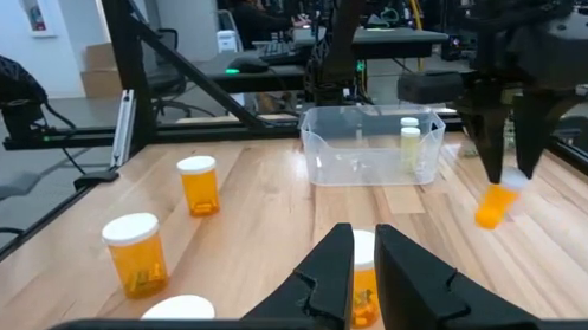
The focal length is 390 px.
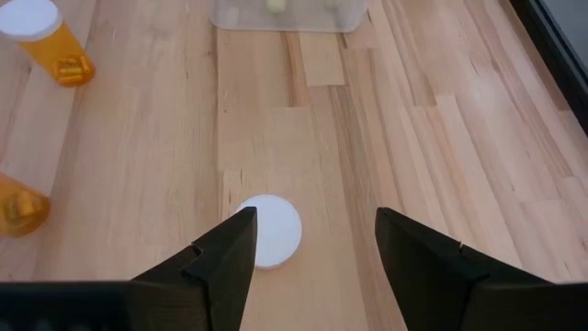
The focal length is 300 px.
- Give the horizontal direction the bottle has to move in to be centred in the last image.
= right
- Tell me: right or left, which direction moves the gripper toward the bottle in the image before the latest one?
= right
